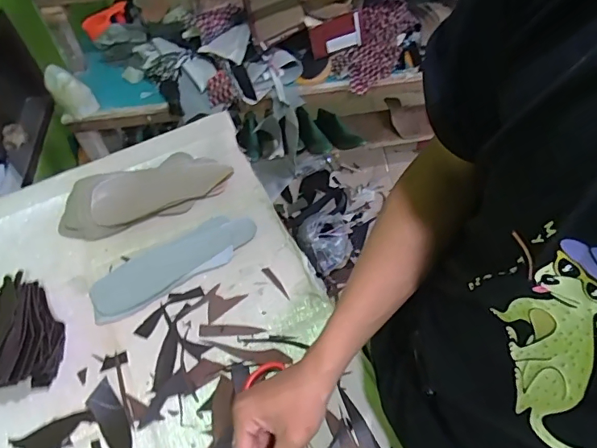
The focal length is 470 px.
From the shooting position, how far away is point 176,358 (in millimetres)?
725

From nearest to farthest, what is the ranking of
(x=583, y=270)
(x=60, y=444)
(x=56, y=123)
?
(x=583, y=270) < (x=60, y=444) < (x=56, y=123)

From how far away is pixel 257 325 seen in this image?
75.2 centimetres

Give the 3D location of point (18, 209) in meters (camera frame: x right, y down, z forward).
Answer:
(-0.519, -0.026, 0.875)

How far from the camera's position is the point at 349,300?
0.477 m

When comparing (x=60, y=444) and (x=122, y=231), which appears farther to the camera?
(x=122, y=231)

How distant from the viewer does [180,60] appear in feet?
3.909

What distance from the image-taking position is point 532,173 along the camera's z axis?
0.253 meters

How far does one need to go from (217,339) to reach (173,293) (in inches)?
4.57

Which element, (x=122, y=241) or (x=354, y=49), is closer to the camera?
(x=122, y=241)

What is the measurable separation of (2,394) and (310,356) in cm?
51.6

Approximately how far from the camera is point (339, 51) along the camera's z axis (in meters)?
1.225

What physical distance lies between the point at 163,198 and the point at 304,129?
2.368 feet

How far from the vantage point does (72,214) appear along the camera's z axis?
881 millimetres

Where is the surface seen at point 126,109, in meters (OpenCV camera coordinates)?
(-0.435, -0.290, 1.187)

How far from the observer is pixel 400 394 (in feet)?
1.721

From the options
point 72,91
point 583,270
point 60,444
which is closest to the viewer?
point 583,270

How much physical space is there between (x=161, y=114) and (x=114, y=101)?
121mm

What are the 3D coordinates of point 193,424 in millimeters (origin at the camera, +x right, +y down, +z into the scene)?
(-149, 286, 672)

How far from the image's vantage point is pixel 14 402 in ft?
2.277

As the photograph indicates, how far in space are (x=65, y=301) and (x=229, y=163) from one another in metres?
0.378

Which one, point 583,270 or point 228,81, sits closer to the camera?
point 583,270

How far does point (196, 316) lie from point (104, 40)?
35.60 inches
